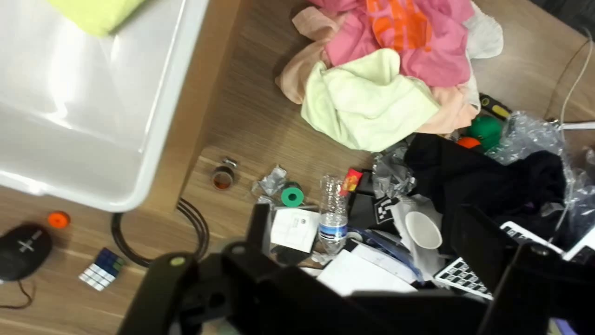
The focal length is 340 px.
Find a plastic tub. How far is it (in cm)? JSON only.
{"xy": [89, 87], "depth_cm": 39.6}
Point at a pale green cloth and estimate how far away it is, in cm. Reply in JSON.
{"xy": [368, 105], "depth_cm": 60.3}
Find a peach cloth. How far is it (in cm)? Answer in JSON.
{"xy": [317, 22], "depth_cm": 61.4}
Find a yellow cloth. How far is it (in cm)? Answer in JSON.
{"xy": [98, 15], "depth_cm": 35.3}
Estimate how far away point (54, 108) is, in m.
0.40
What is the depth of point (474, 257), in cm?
14.1
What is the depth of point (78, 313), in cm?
86.2
